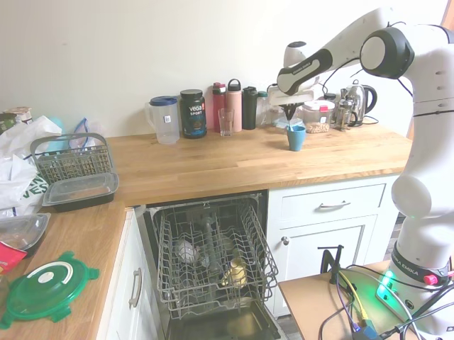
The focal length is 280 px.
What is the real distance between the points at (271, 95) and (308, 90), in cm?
15.4
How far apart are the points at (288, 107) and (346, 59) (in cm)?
43.2
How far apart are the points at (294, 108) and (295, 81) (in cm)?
29.6
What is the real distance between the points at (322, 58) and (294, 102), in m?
0.375
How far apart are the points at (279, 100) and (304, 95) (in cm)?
10.4
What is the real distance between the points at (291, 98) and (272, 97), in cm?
8.0
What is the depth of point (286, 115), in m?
1.246
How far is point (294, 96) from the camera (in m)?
1.168
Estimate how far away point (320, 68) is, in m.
0.838
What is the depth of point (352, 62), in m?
0.799
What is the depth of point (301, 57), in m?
1.002
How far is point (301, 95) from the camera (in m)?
1.166
